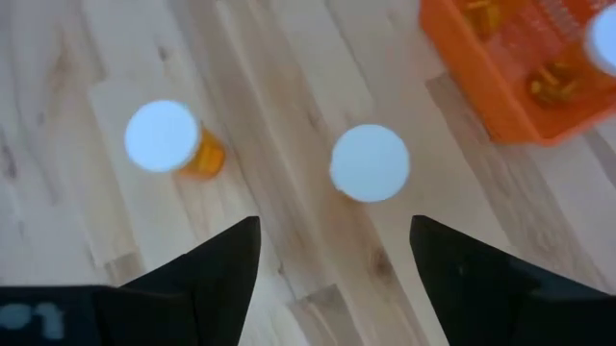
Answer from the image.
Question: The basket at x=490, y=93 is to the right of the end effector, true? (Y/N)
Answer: Y

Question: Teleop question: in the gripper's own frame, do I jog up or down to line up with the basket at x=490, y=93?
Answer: up

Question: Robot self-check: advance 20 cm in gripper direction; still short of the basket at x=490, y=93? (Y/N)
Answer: N

